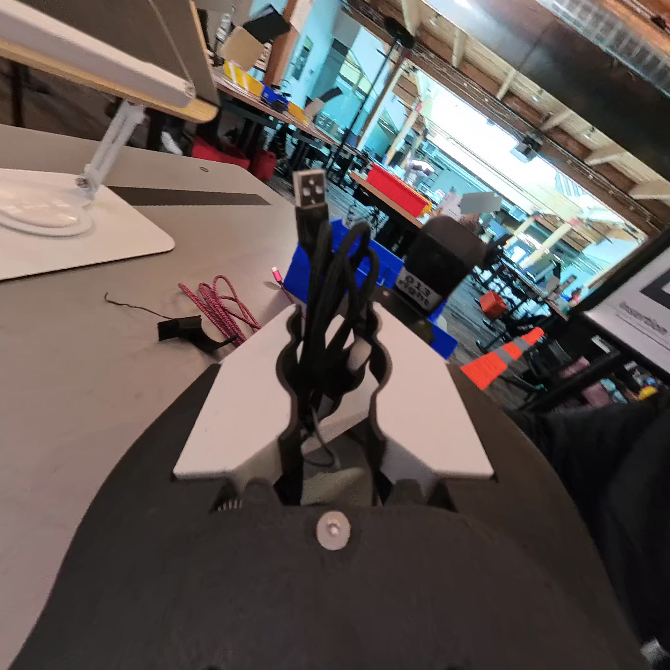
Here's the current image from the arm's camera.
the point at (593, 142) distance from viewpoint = 4.98 m
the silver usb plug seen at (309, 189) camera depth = 0.12 m
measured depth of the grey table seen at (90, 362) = 0.22 m
